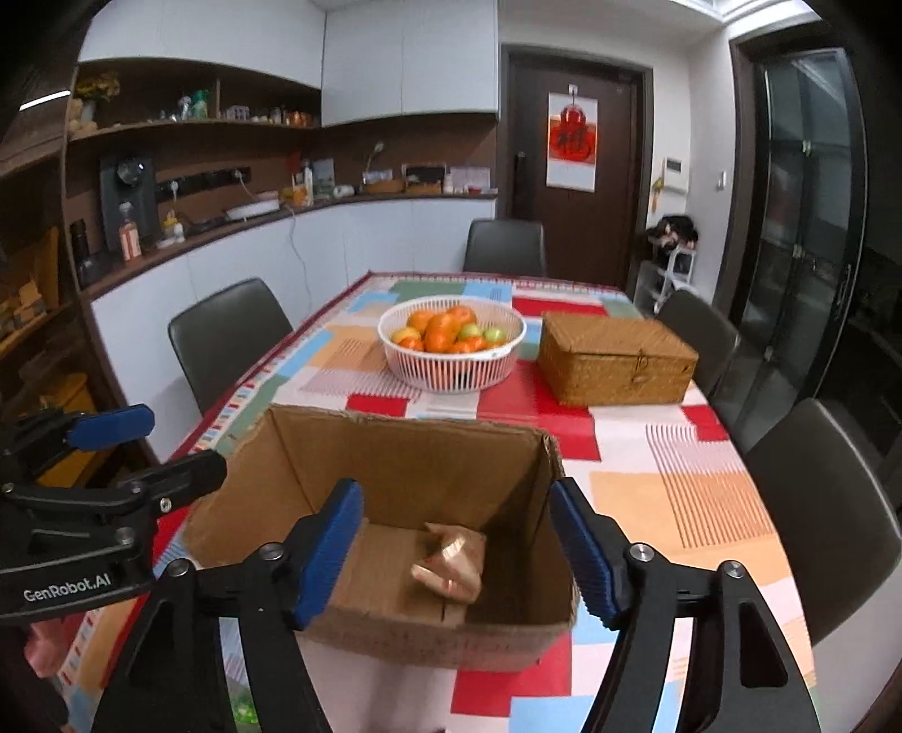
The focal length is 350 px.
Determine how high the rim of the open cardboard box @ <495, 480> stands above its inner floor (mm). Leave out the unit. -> 145
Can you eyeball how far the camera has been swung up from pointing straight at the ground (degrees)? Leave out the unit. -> 60
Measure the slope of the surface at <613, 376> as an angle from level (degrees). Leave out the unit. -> 89
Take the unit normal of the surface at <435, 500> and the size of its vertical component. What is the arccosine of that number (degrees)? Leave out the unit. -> 89
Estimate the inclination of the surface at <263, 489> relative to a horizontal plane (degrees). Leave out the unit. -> 88
